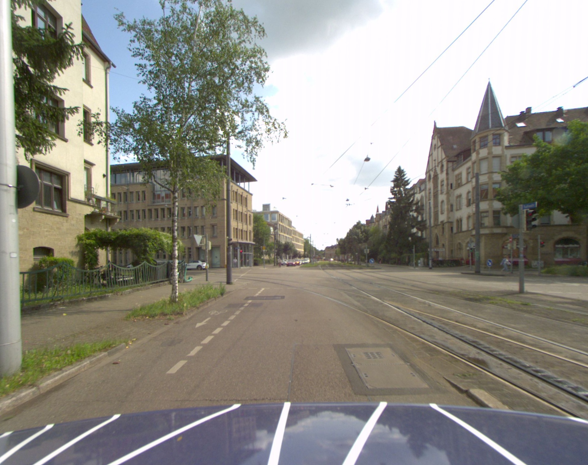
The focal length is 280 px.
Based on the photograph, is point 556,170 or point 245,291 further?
point 556,170

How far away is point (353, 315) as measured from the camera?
358 inches

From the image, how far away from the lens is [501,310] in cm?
943

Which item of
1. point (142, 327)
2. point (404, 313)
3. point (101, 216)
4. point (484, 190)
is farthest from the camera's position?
point (484, 190)

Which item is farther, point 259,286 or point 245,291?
point 259,286

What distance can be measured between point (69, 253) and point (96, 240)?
4.61ft

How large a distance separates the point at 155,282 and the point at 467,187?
4487cm

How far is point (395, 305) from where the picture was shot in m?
10.7

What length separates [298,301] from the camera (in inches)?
482

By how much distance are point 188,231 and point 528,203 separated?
43.8m

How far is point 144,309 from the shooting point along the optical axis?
921 centimetres

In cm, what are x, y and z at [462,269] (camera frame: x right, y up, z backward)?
(2485, -559, -4246)

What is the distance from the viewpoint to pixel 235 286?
657 inches

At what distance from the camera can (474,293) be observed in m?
14.4

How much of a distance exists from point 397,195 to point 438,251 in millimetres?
18117

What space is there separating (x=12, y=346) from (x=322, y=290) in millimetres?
14134

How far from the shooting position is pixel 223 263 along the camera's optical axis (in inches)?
1791

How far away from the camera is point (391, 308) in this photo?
33.8 feet

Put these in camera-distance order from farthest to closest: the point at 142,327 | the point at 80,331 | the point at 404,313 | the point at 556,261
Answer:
the point at 556,261 → the point at 404,313 → the point at 142,327 → the point at 80,331

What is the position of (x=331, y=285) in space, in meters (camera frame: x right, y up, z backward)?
(2.57, -3.76, -19.64)

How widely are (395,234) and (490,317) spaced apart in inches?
2058

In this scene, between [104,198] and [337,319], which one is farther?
[104,198]

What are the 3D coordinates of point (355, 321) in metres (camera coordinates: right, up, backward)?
(1.79, -2.62, -8.12)
